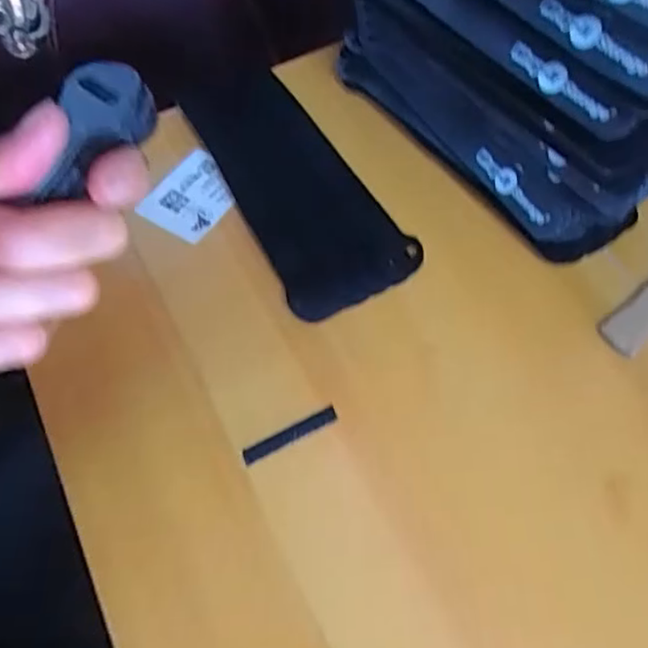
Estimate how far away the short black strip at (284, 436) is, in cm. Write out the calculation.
Endpoints: (243, 460), (336, 412)
True size ~ 5.0 cm
Apparent size = sqrt((336 - 243)**2 + (460 - 412)**2) = 105 px
Focal length ~ 640 px
Depth = focal length * true size / apparent size = 640 * 5.0 / 105 = 30.5 cm
